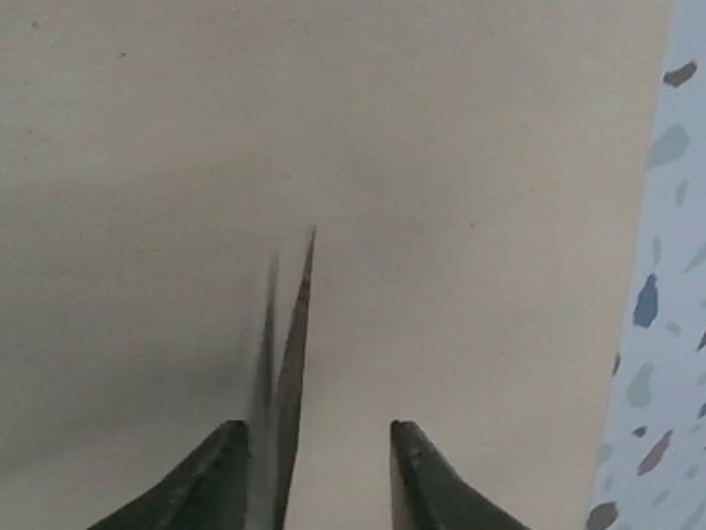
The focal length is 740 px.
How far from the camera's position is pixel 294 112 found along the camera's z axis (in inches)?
6.04

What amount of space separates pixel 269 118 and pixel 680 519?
0.957ft

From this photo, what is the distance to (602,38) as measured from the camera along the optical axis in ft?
0.631

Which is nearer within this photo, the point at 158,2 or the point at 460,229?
the point at 158,2

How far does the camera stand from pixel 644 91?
208mm

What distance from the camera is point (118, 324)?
0.149 meters

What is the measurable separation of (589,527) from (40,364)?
233 millimetres

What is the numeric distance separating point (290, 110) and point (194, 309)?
0.046 meters

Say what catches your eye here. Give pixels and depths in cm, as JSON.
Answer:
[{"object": "tweezers", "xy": [292, 353], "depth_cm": 17.6}]

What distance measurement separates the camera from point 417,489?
10.4 cm

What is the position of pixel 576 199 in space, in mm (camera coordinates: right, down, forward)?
(63, -18, 210)

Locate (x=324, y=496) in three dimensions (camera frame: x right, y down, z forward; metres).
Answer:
(-0.008, 0.064, 0.200)

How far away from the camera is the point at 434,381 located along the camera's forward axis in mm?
206

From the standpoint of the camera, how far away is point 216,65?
0.141m

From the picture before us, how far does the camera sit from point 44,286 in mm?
139

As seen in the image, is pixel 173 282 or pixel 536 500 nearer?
pixel 173 282

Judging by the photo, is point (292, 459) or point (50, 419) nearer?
point (50, 419)

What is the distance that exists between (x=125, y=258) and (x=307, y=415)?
0.065 meters
